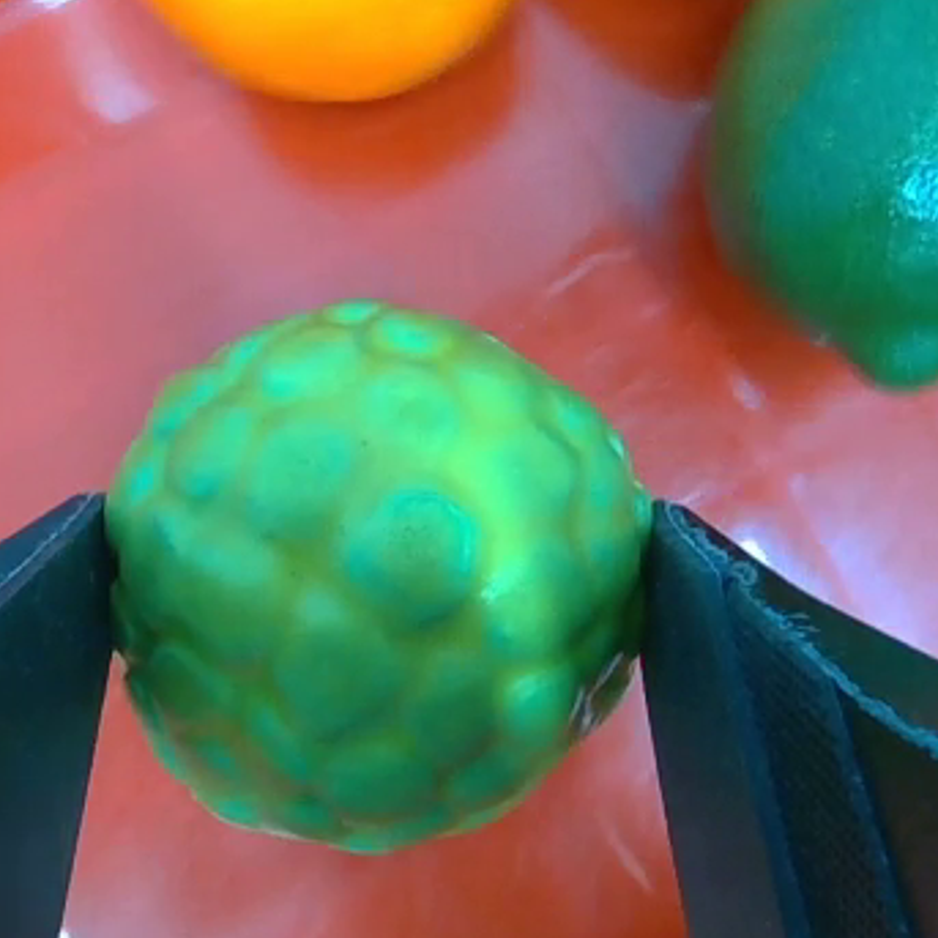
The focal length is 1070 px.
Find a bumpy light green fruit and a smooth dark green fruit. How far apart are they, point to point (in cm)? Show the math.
Bumpy light green fruit: at (378, 531), depth ≈ 11.7 cm
Smooth dark green fruit: at (925, 91), depth ≈ 15.8 cm
Offset in the image plane ≈ 10.0 cm
Depth offset = 15.8 - 11.7 = 4.1 cm
Distance = √(offset in the image plane² + depth offset²) = √(10.0² + 4.1²) = 10.8 cm
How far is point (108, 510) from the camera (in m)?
0.14
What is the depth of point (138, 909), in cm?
21.1
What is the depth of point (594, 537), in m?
0.13
